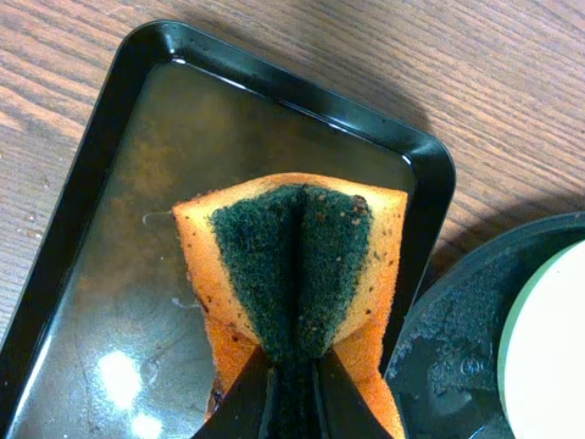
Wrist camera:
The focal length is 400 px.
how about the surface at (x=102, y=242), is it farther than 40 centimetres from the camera no
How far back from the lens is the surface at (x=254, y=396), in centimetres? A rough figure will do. approx. 7 centimetres
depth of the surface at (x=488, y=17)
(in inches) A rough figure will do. approx. 10 inches
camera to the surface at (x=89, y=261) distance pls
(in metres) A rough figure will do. approx. 0.22 metres
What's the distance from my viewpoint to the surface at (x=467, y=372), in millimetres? approx. 265 millimetres
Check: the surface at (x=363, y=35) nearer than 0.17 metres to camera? no
